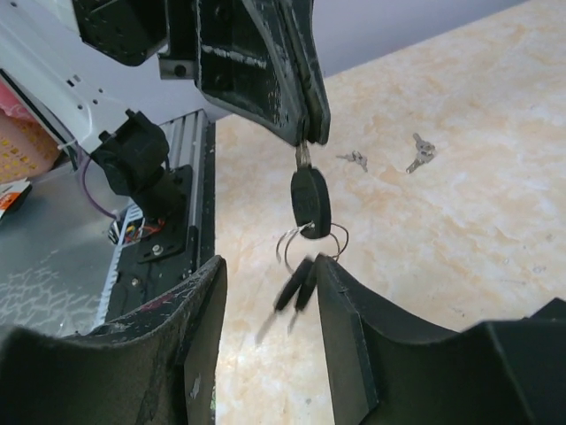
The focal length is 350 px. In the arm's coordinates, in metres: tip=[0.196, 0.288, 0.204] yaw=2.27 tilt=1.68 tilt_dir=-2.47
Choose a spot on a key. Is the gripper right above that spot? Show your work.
Key: pixel (309, 189)
Where the gripper would land: (345, 406)
Error right in the picture ≈ 0.024 m, after correcting for the viewing angle (in raw pixels, the point is left of the landing spot)
Error up in the picture ≈ 0.006 m
Picture right, in the arm's axes = (cos(yaw), sin(yaw)) = (cos(2.27), sin(2.27)) = (-0.644, 0.765)
Picture up, in the arm's axes = (-sin(yaw), cos(yaw)) = (-0.765, -0.644)
Move = error right × picture right + error up × picture up = 0.024 × (-0.644, 0.765) + 0.006 × (-0.765, -0.644) = (-0.020, 0.014) m
New position = tip + move = (0.196, 0.288) + (-0.020, 0.014) = (0.176, 0.302) m
Distance to move = √((-0.020)² + 0.014²) = 0.024 m
Lined up (within 0.02 m)? 0.024 ≥ 0.02, so no
